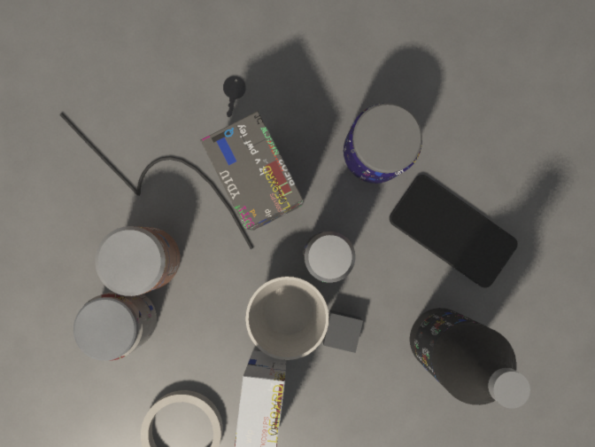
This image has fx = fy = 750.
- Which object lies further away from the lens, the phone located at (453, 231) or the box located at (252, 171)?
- the phone
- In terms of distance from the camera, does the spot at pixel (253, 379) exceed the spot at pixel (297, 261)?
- no
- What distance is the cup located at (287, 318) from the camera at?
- 0.901 meters
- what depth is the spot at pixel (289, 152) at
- 0.909 meters
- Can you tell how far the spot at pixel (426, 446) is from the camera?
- 0.903 meters
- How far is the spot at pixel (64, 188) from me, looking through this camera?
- 0.908 meters
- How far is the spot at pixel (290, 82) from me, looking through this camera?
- 0.910 meters
